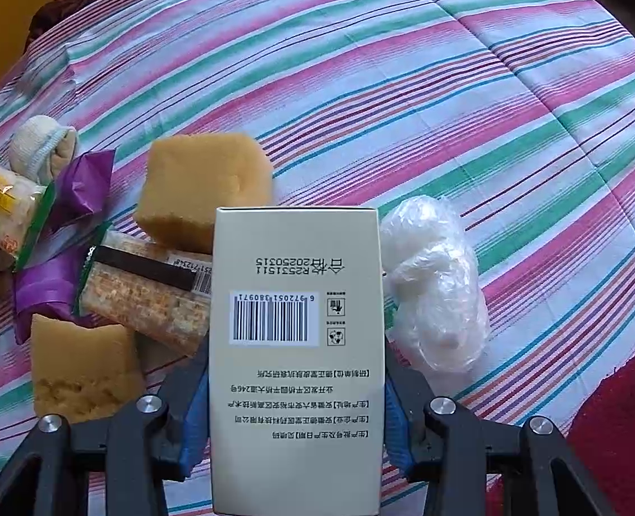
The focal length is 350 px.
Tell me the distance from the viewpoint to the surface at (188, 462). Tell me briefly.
Depth: 67 millimetres.
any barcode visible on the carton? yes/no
Yes, there's a barcode on the side facing the camera.
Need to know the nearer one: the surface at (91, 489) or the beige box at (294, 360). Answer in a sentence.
It looks like the beige box at (294, 360) is nearer.
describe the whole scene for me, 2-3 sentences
A black two-jaw gripper with blue pads is at the bottom of the view, above a colourful striped cloth, with a pale printed carton between its jaws. To the left are tan sponge-like blocks, clear-wrapped snack bars and shiny purple wrapped items, and to the right is a bunched-up clear plastic bag or wrap. Some dark red fabric shows at the lower right edge.
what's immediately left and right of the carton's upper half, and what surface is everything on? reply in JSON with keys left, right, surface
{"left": "tan sponge-like block", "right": "bunched-up clear plastic", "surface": "striped cloth"}
